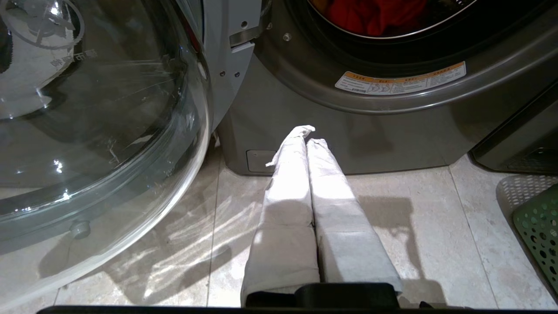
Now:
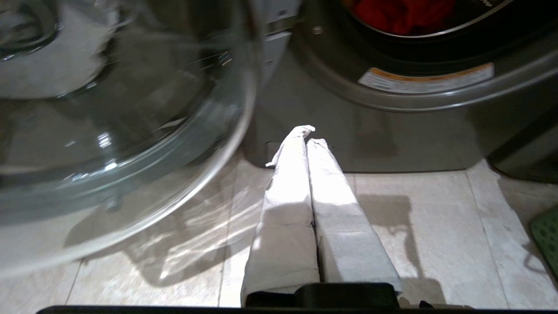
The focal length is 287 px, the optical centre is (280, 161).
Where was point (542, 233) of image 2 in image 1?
[524, 224]
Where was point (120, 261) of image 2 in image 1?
[102, 281]
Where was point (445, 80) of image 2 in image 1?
[420, 80]
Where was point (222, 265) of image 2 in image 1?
[208, 278]
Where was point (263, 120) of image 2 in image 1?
[241, 129]
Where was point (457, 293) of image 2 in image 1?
[445, 290]
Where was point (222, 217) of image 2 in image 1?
[207, 229]
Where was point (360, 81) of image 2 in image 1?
[336, 85]
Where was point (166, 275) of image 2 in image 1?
[150, 293]
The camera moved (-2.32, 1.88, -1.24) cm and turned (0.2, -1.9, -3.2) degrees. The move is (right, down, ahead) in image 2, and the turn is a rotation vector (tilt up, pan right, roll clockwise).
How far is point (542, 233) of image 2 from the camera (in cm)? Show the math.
In image 1: (524, 224)
Lens distortion: small
Without the rotation = (524, 224) rotated by (-0.2, 1.9, 3.2) degrees = (537, 241)
Disparity in y = 241 - 233 = 8 px, too small to triangulate
Depth by eye ≈ 71.4 cm
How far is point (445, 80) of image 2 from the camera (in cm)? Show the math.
In image 1: (420, 80)
Lens distortion: small
Without the rotation = (420, 80) rotated by (-0.2, 1.9, 3.2) degrees = (436, 88)
Disparity in x = 436 - 445 = -9 px, too small to triangulate
Depth by eye ≈ 54.3 cm
